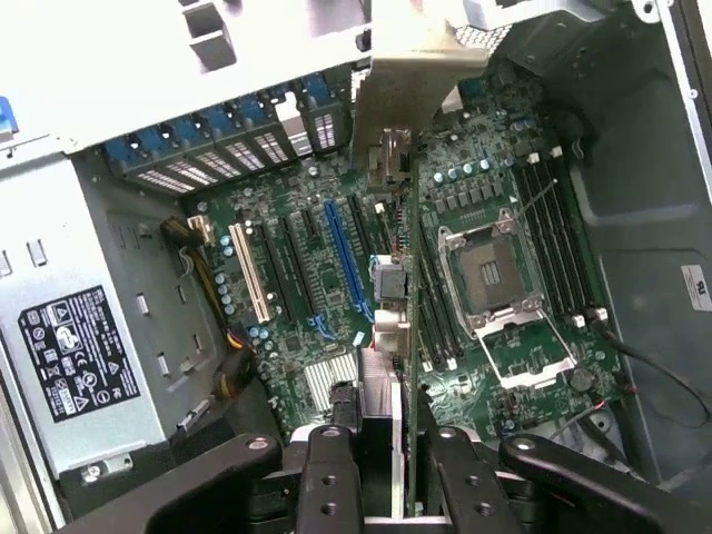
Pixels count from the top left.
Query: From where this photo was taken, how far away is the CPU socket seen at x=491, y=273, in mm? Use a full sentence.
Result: Seen from the camera, the CPU socket seen at x=491, y=273 lies at a depth of 382 mm.
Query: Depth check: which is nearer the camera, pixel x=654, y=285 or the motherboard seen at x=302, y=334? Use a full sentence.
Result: Looking at pixel x=654, y=285 and the motherboard seen at x=302, y=334, the camera sits closer to pixel x=654, y=285.
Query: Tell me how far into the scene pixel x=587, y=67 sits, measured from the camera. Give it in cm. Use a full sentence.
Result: Measured from the camera, pixel x=587, y=67 is 31.1 cm away.
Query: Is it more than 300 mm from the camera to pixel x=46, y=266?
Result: nope
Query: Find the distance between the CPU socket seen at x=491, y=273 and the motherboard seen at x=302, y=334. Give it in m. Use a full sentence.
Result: The actual distance between the CPU socket seen at x=491, y=273 and the motherboard seen at x=302, y=334 is close to 0.173 m.
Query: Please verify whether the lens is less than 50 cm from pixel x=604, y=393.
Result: yep
